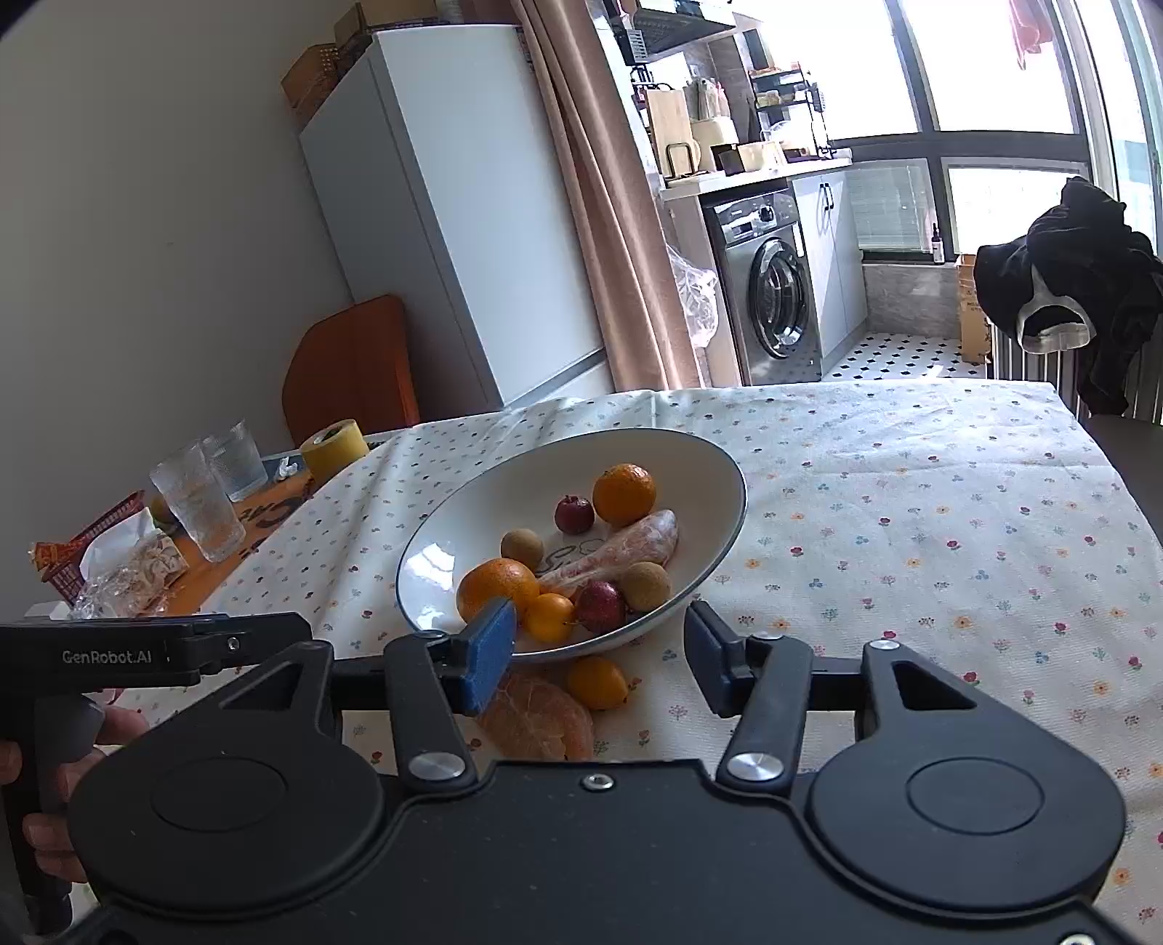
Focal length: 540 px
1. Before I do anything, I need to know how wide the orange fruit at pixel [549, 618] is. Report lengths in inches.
Looks like 1.0 inches.
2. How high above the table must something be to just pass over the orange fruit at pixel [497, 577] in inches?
Its top is 1.7 inches up.
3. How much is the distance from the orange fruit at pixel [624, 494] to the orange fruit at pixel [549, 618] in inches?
About 3.8 inches.
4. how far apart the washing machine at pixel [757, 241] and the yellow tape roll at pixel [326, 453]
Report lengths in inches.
Close to 61.8 inches.
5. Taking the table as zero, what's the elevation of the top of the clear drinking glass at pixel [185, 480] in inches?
It reaches 4.6 inches.
